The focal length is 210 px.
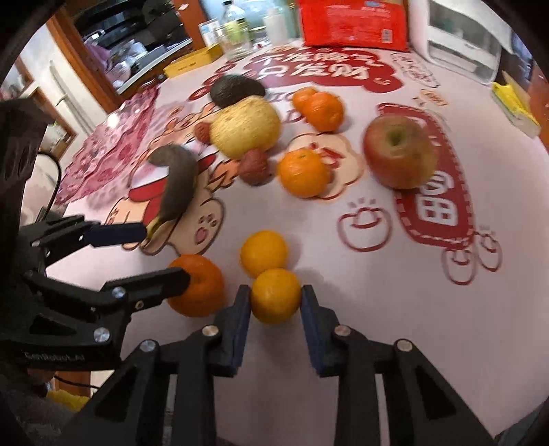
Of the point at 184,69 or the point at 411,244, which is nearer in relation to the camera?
the point at 411,244

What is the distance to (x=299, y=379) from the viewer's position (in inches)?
4.67

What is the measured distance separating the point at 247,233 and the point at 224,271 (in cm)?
3.7

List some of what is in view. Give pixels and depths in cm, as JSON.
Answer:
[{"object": "matching citrus", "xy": [263, 253], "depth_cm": 13.3}, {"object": "small yellow-orange citrus", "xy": [275, 302], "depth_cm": 10.8}, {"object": "printed tablecloth", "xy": [360, 308], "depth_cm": 13.0}]

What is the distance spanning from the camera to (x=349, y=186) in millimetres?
171

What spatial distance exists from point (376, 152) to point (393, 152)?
14 mm

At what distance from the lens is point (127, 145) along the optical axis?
0.697ft

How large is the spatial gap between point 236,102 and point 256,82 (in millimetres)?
41

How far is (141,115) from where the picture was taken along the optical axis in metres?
0.20

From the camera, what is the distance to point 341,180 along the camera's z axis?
0.18 meters

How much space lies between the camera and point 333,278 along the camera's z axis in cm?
14.4

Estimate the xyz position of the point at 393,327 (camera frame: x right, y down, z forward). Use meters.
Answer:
(0.082, 0.063, 0.119)

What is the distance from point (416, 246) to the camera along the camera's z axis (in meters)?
0.14

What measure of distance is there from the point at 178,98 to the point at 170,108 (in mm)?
39

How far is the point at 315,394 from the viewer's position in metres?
0.11

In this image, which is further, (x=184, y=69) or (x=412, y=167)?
(x=184, y=69)

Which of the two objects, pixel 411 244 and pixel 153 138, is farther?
pixel 153 138

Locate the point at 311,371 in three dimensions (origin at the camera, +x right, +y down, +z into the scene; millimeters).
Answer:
(25, 91, 120)
